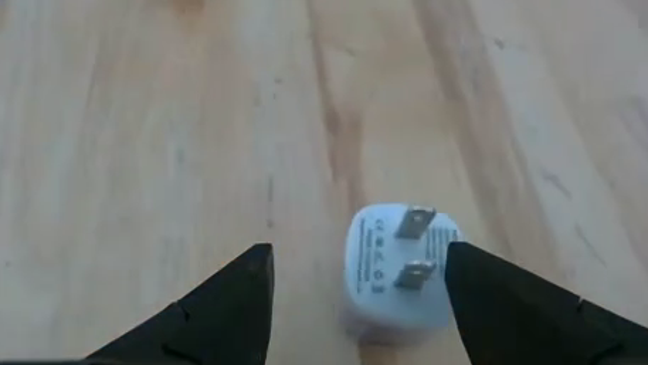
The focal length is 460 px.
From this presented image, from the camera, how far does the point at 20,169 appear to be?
6.53 inches

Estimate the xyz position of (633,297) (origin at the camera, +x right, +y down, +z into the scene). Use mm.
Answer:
(95, 35, 142)

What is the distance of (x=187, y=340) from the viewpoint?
0.06 metres

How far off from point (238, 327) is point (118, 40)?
16.6cm

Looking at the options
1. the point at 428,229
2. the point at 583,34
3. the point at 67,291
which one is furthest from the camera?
the point at 583,34

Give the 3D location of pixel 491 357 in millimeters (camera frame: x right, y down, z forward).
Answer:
(31, 32, 85)

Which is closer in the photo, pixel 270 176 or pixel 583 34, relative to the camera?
pixel 270 176

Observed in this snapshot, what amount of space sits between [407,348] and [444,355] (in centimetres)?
1.1

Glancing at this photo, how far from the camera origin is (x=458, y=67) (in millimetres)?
187

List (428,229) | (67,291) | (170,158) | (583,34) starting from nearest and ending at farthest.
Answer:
(428,229) < (67,291) < (170,158) < (583,34)

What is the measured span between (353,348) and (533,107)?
0.372 feet

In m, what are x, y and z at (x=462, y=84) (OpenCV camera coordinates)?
(0.055, -0.039, 0.183)

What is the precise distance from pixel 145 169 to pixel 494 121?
0.13 metres

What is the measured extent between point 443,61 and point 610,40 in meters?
0.07

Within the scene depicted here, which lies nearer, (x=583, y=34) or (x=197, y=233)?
(x=197, y=233)

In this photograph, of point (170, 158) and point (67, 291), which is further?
point (170, 158)

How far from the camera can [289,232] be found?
15.3 centimetres

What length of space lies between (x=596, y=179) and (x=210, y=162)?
137 millimetres

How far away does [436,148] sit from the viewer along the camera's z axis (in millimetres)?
169

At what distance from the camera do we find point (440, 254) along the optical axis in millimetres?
112

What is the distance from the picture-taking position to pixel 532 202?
0.16 m

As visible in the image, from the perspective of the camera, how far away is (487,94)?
0.591 feet

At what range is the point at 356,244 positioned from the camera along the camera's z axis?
0.372 ft
